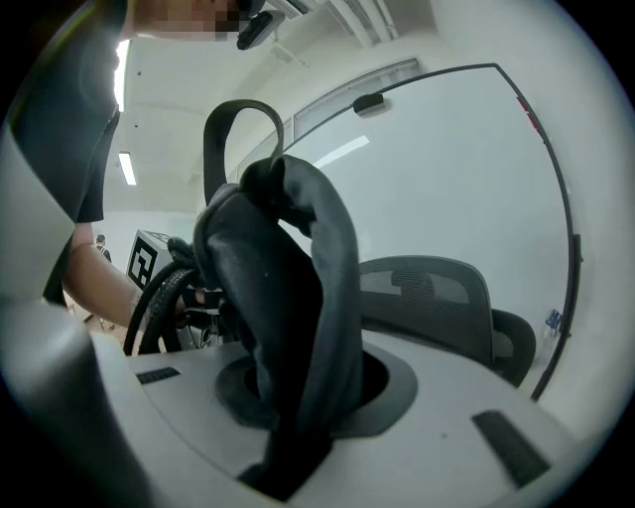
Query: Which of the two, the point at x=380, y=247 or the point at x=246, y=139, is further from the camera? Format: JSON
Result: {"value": "point at x=246, y=139"}
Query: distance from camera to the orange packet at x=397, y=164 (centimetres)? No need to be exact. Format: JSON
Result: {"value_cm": null}
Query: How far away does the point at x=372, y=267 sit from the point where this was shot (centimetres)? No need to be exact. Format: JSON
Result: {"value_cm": 34}
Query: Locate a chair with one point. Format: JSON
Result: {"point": [432, 299]}
